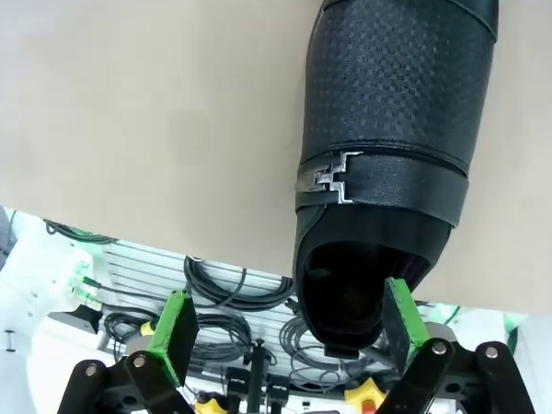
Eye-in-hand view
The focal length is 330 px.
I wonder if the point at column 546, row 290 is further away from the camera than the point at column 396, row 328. Yes
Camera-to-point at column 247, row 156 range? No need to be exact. 232 mm
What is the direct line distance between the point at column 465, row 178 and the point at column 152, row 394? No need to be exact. 153 mm
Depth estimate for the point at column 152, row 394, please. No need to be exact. 79 mm
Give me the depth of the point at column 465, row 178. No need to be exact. 140 mm
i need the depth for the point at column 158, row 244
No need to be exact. 300 mm
